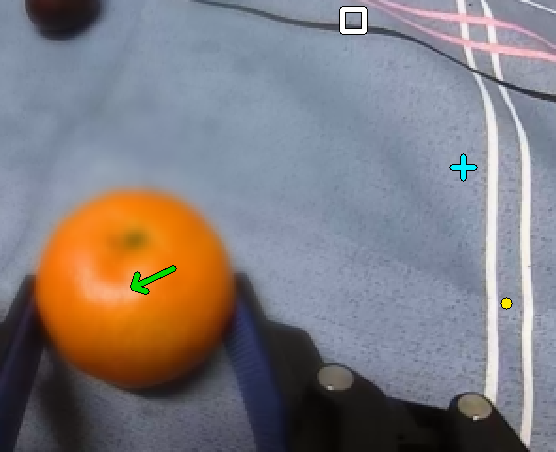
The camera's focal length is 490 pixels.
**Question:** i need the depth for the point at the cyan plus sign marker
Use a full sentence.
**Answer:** From where the picture was taken, the point at the cyan plus sign marker is about 16 centimeters away.

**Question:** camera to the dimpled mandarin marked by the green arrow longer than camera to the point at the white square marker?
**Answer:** no

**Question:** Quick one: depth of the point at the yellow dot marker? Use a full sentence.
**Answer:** The camera's distance to the point at the yellow dot marker comes out to 14 centimeters.

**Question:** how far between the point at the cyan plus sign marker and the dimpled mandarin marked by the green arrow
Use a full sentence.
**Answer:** Measured point to point, the point at the cyan plus sign marker and the dimpled mandarin marked by the green arrow are 12 centimeters apart.

